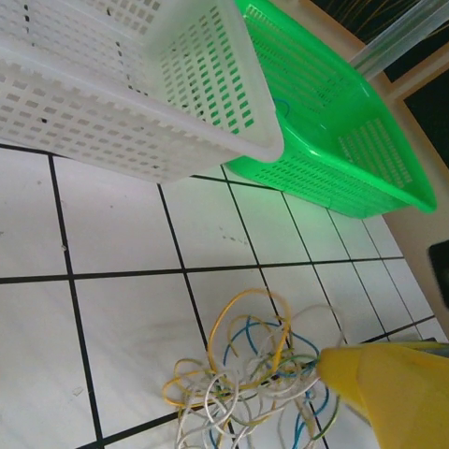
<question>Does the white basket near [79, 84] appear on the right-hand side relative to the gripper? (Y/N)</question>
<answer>N</answer>
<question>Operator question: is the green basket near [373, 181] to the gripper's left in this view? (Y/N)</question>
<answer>N</answer>
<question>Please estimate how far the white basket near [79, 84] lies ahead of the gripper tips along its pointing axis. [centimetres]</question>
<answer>12.2 cm</answer>
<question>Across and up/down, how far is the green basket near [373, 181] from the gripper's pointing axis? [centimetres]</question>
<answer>right by 21.7 cm, down by 6.0 cm</answer>
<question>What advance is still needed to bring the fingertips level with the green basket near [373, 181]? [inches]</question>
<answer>12.1 in</answer>
